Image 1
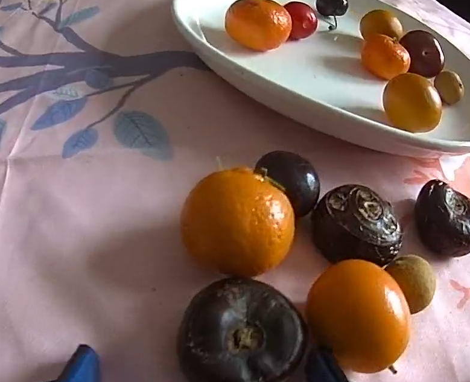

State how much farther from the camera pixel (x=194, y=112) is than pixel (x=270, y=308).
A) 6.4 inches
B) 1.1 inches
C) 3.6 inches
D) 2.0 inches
C
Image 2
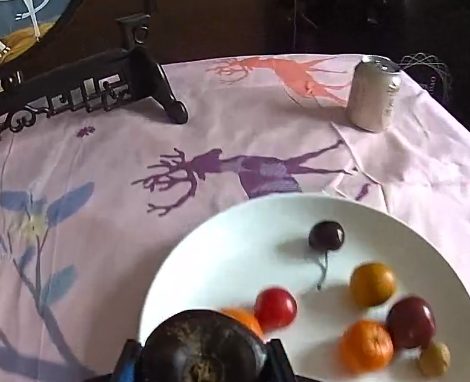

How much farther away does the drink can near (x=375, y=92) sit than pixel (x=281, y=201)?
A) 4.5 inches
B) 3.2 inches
A
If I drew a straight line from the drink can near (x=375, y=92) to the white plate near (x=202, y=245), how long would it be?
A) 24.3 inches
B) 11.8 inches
B
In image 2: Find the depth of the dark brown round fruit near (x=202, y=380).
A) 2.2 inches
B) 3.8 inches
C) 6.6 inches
B
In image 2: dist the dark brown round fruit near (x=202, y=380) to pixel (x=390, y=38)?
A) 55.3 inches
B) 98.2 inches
B
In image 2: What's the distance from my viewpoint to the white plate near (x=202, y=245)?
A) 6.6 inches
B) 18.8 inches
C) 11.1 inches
C
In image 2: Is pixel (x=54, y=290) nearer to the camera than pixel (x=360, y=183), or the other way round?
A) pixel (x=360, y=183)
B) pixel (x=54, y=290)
B
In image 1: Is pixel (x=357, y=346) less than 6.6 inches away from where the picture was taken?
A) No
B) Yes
B
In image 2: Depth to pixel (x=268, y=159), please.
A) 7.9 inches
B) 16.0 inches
B
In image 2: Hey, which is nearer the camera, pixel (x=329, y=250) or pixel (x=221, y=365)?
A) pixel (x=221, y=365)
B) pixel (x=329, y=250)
A
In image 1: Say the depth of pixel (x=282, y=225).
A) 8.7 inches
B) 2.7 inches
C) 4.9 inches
C
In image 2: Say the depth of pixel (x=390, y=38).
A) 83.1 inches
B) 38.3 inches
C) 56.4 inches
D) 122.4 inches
A
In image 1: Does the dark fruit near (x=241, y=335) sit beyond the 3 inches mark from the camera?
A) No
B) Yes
B
